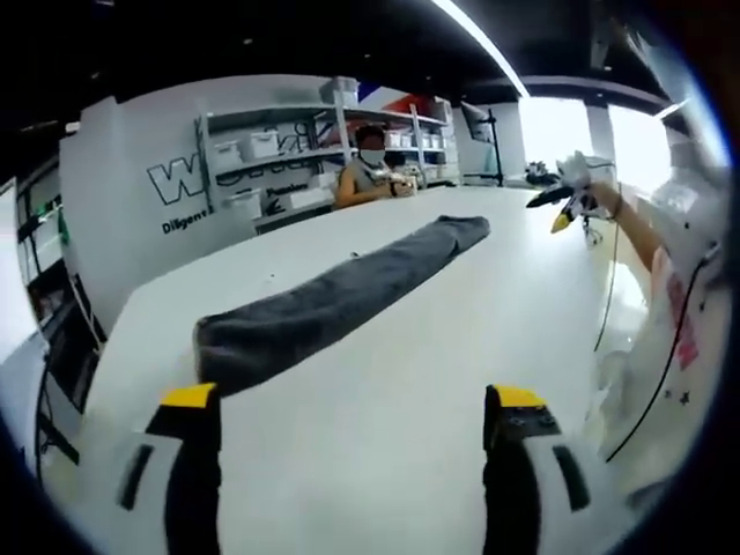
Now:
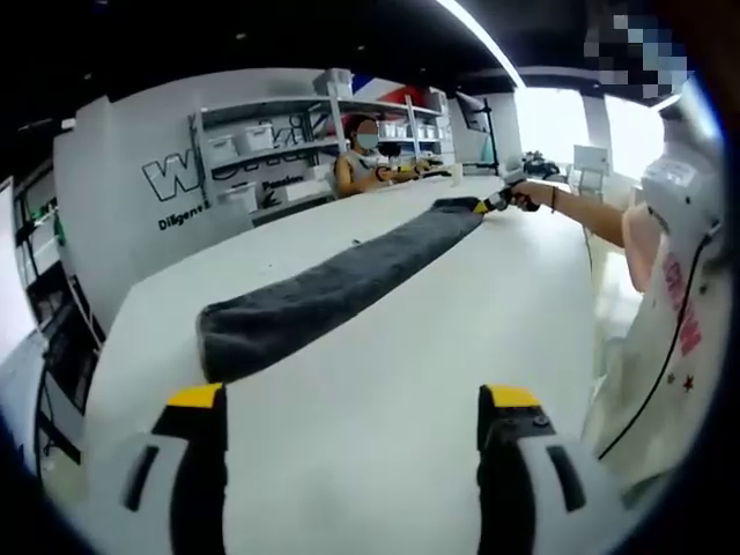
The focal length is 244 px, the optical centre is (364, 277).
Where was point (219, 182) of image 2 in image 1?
[223, 187]
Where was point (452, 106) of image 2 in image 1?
[457, 116]
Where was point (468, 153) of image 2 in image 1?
[472, 163]
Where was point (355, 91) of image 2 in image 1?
[361, 100]
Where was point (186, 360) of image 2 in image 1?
[184, 367]
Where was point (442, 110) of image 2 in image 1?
[447, 120]
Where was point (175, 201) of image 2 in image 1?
[179, 205]
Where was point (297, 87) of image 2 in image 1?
[304, 94]
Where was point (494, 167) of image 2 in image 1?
[498, 177]
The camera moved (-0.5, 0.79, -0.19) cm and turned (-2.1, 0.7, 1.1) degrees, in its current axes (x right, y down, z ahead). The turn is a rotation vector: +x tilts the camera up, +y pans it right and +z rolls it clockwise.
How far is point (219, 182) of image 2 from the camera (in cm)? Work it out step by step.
Match in image 1: (223, 187)
Lens distortion: too large to triangulate
Depth ≈ 236.6 cm
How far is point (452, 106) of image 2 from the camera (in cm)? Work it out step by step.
Match in image 1: (457, 116)
Lens distortion: too large to triangulate
Depth ≈ 481.5 cm
